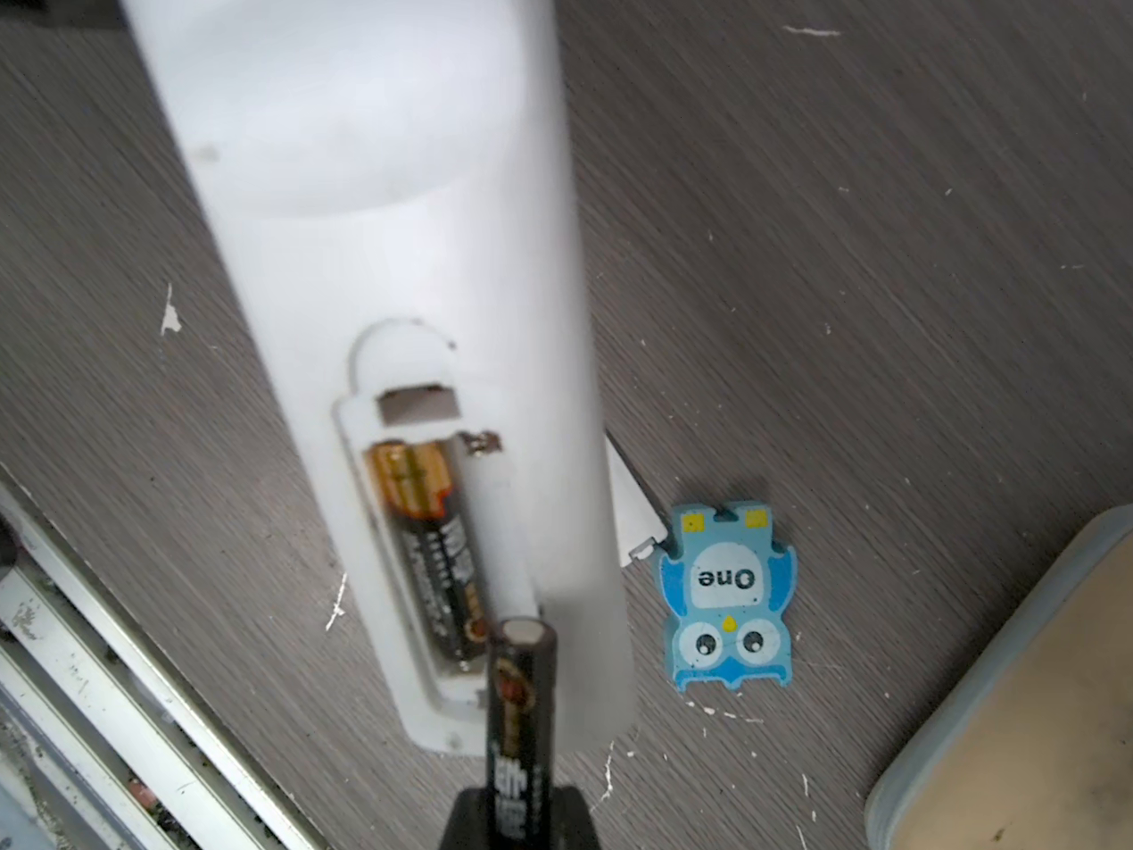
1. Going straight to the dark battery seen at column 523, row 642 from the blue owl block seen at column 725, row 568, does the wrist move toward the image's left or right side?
left
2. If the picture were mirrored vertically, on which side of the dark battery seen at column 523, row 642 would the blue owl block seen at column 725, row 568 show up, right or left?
right
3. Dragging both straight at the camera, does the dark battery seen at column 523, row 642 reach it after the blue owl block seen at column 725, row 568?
no
